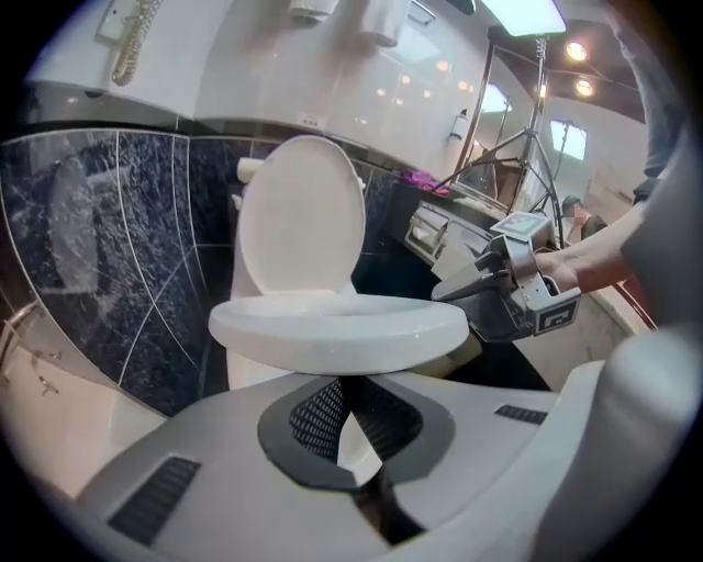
Would the spot at pixel (395, 406) be more than 0.1m from the camera in this shot?
Answer: Nope
Can you estimate how far the spot at pixel (238, 160) is from the spot at pixel (350, 269)?
Answer: The distance of the spot at pixel (350, 269) from the spot at pixel (238, 160) is about 0.546m.
Measure how much further back the spot at pixel (425, 152) is relative to the spot at pixel (238, 160).
Answer: The distance from the camera to the spot at pixel (425, 152) exceeds that to the spot at pixel (238, 160) by 0.184m.
The spot at pixel (465, 152) or the spot at pixel (350, 269), farther from camera?
Answer: Of the two, the spot at pixel (465, 152) and the spot at pixel (350, 269), the farther is the spot at pixel (465, 152).
Can you tell me which is farther away, the spot at pixel (307, 375) or the spot at pixel (245, 192)?
Answer: Between the spot at pixel (307, 375) and the spot at pixel (245, 192), the greater distance from the camera belongs to the spot at pixel (245, 192).
